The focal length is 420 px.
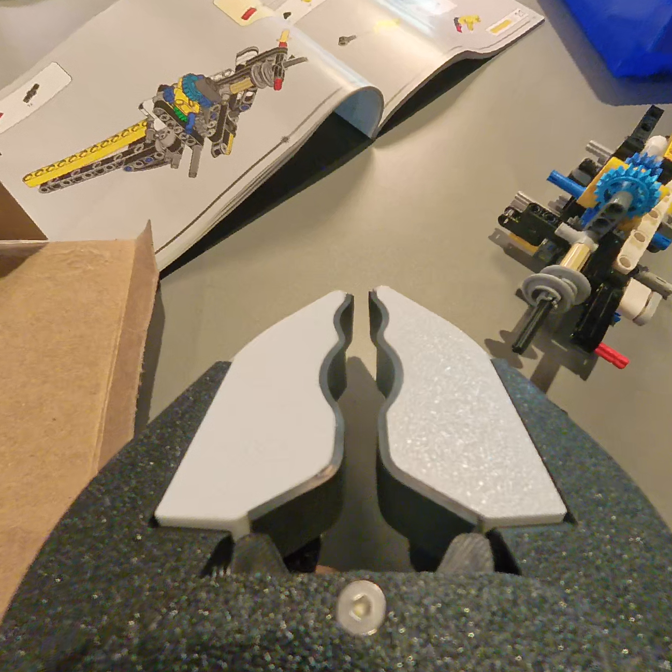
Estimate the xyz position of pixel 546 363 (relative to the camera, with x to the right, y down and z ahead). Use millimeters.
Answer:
(92, 12, 175)

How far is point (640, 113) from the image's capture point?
25.0 cm

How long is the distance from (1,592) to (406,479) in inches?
5.28

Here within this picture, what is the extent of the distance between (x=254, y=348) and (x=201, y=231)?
0.099m

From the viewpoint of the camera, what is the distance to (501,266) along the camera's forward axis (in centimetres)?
19.5

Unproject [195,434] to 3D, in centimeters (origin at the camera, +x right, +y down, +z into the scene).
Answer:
(-2.6, 1.8, 8.0)

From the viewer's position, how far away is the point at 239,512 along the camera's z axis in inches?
2.60

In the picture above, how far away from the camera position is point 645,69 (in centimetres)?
25.2

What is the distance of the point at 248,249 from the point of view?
19.1 cm

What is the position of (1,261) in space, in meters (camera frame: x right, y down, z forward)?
(-0.132, -0.030, 0.175)

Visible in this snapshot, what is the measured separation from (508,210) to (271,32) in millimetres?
141

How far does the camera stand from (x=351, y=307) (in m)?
0.119

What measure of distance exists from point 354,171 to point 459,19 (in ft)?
0.535

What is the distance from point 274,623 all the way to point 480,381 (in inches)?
2.30

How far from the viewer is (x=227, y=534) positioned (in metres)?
0.064

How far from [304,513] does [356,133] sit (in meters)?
0.210

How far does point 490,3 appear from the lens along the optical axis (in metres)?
0.287

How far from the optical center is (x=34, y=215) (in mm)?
187
